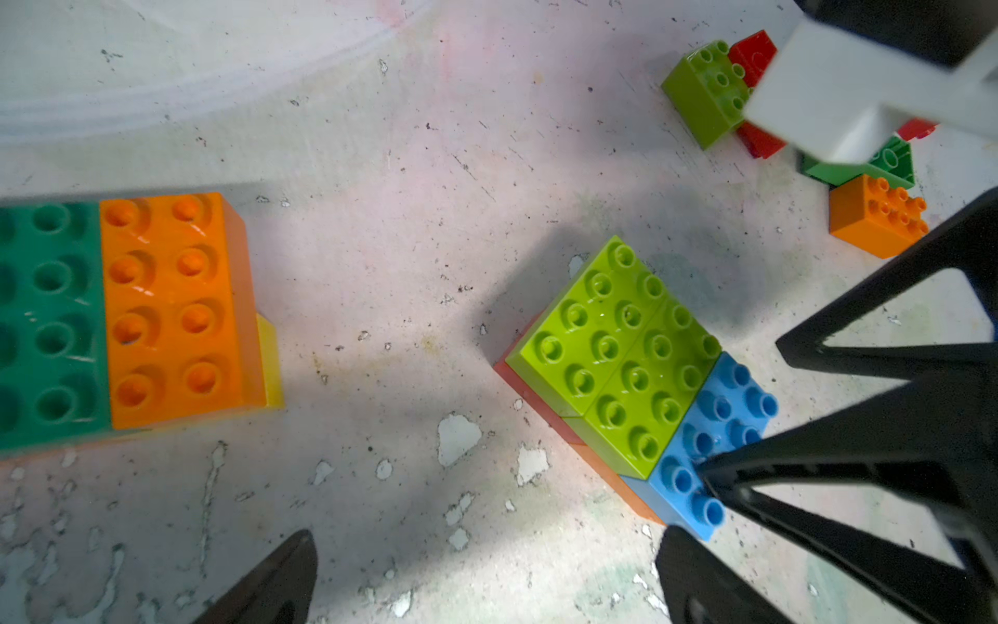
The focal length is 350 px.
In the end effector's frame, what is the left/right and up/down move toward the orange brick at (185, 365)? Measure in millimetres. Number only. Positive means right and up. [-86, 36]
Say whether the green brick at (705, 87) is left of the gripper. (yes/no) No
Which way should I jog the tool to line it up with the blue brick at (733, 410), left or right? right
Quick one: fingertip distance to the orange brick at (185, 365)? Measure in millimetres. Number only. 96
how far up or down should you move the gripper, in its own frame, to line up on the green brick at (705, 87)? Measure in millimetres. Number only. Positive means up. 115
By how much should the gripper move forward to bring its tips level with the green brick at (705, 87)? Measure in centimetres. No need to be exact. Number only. 17
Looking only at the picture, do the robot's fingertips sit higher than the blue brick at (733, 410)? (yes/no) No
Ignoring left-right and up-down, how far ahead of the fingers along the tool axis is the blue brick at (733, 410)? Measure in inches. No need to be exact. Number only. 2
